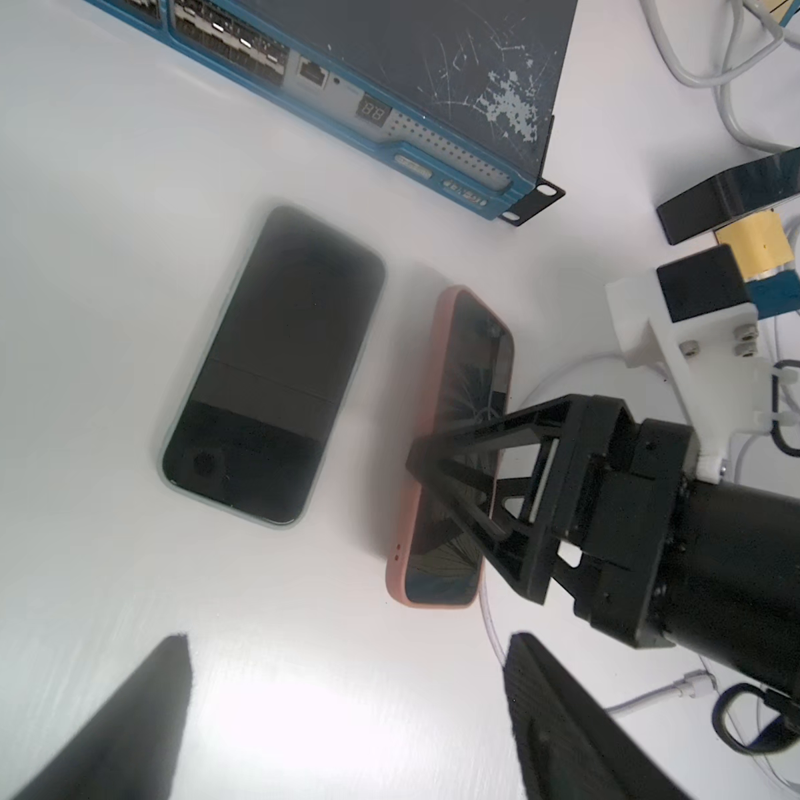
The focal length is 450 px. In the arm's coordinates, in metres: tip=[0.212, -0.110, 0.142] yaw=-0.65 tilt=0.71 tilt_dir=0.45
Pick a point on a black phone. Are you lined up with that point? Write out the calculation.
Black phone: pixel (256, 421)
Spot straight below the gripper: (247, 549)
Offset right in the image ~ 0.001 m
Offset up in the image ~ 0.058 m
Image right, in the arm's axes = (cos(yaw), sin(yaw)) = (cos(-0.65), sin(-0.65)) = (0.796, -0.605)
Image up, in the arm's axes = (-sin(yaw), cos(yaw)) = (0.605, 0.796)
Move = offset right * image right + offset up * image up = 0.001 * (0.796, -0.605) + 0.058 * (0.605, 0.796) = (0.036, 0.046) m
Target = tip + move = (0.212, -0.110) + (0.036, 0.046) = (0.248, -0.064) m
Length of the move = sqrt(0.036**2 + 0.046**2) = 0.058 m
Lined up (within 0.02 m)? 0.058 >= 0.02, so no
